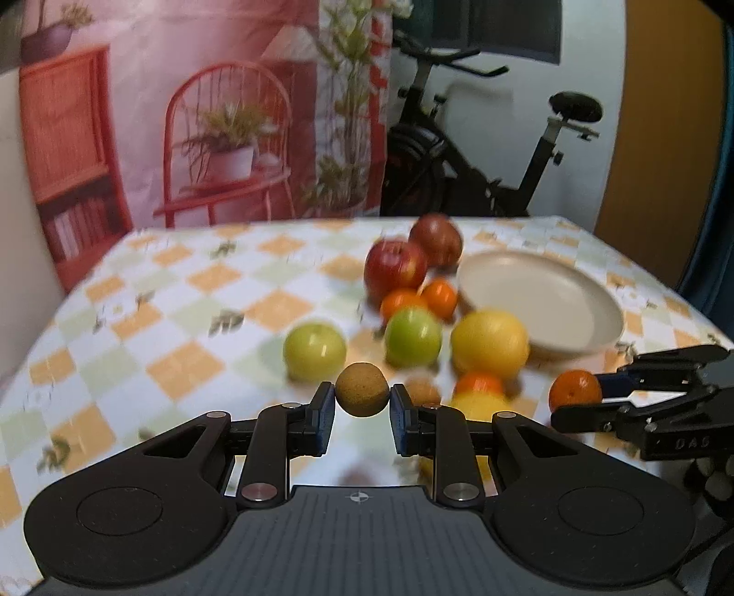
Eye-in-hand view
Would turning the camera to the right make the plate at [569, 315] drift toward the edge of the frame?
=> no
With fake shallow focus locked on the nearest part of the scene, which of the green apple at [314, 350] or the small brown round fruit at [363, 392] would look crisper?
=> the small brown round fruit
